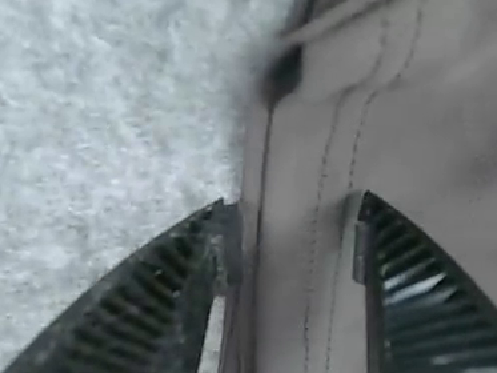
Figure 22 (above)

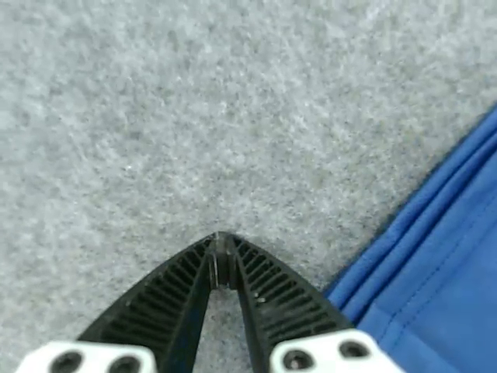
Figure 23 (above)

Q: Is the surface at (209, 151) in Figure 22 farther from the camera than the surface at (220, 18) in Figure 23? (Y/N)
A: Y.
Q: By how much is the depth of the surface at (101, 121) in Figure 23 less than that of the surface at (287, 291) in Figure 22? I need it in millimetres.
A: 25 mm.
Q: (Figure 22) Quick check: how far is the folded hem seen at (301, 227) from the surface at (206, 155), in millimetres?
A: Approx. 26 mm.
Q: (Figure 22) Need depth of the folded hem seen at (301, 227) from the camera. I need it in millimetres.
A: Approx. 131 mm.
